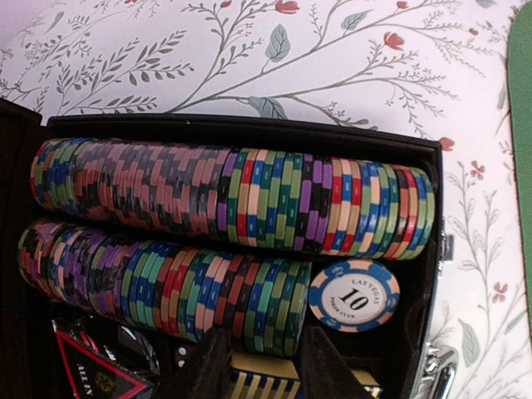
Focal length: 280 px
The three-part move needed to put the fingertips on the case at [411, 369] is 6.1 centimetres right, 1.7 centimetres down and 1.1 centimetres back.
